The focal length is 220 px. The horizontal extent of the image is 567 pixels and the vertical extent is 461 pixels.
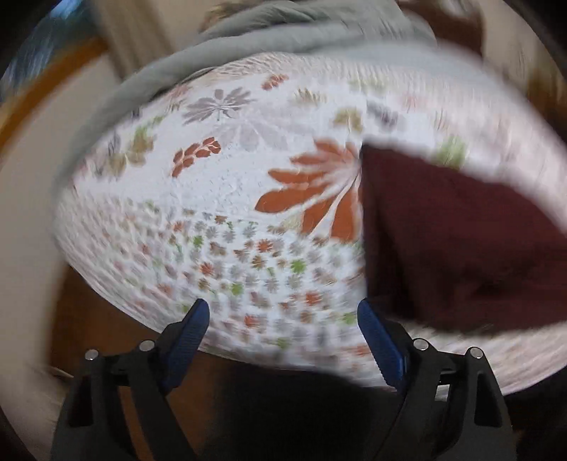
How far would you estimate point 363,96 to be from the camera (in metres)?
0.353

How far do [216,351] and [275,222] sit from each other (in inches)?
5.40

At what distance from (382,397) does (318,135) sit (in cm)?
31.3

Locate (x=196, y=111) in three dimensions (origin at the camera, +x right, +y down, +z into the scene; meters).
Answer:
(-0.172, -0.256, 0.349)

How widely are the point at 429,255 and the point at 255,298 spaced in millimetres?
162

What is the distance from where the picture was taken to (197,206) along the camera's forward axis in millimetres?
219

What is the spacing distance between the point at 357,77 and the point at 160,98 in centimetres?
52.0

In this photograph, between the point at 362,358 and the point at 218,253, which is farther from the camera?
the point at 218,253

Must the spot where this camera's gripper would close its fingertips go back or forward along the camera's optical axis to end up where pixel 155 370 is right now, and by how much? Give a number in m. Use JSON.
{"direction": "back", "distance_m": 0.072}

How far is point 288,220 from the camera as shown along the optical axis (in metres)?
0.206

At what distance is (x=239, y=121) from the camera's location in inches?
12.02

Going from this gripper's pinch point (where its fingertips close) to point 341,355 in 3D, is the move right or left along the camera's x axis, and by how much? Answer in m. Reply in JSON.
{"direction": "right", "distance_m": 0.048}

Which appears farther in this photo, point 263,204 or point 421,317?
point 263,204

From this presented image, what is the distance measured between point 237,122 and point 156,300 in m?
0.280

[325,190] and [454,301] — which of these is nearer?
[454,301]

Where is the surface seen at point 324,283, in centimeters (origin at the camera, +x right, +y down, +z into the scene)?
(3.5, 3.5, 18.0)

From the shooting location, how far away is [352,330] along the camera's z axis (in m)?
0.165

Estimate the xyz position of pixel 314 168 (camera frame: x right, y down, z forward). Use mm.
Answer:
(36, -84, 238)

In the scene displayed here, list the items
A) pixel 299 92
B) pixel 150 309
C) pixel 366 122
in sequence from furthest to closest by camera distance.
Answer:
1. pixel 299 92
2. pixel 366 122
3. pixel 150 309

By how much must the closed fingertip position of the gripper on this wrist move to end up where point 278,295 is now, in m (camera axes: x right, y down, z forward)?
(-0.004, 0.010, 0.049)

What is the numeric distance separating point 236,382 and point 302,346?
0.075 m

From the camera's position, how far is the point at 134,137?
32.6 cm

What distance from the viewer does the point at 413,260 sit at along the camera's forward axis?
0.168m

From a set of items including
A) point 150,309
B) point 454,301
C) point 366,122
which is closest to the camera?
point 454,301

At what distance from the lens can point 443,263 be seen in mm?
162

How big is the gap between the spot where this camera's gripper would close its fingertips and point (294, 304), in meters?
0.050

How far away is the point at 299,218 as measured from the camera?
0.206m
